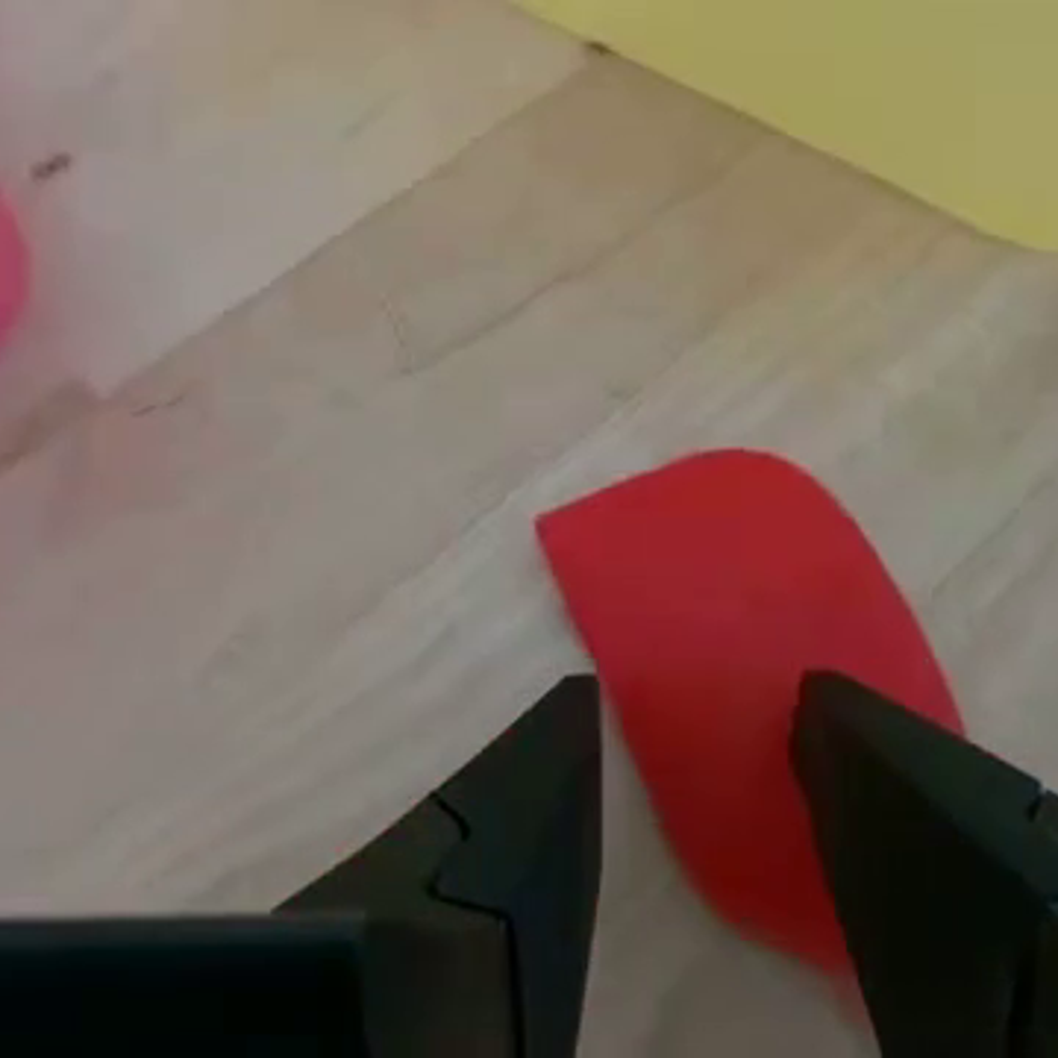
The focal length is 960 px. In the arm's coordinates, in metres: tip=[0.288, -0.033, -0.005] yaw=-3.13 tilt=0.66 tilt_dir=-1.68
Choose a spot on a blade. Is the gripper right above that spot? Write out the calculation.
Blade: pixel (745, 662)
Going straight down, the gripper lands at: (692, 707)
Error right in the picture: about 0.007 m
Error up in the picture: about 0.006 m
Picture right, in the arm's axes = (cos(yaw), sin(yaw)) = (cos(-3.13), sin(-3.13)) = (-1.000, -0.012)
Picture up, in the arm's axes = (-sin(yaw), cos(yaw)) = (0.012, -1.000)
Move = error right * picture right + error up * picture up = 0.007 * (-1.000, -0.012) + 0.006 * (0.012, -1.000) = (-0.007, -0.006) m
Goal = tip + move = (0.288, -0.033) + (-0.007, -0.006) = (0.281, -0.039) m
Distance to move = sqrt((-0.007)^2 + (-0.006)^2) = 0.009 m
Lined up (within 0.02 m)? 0.009 < 0.02, so yes
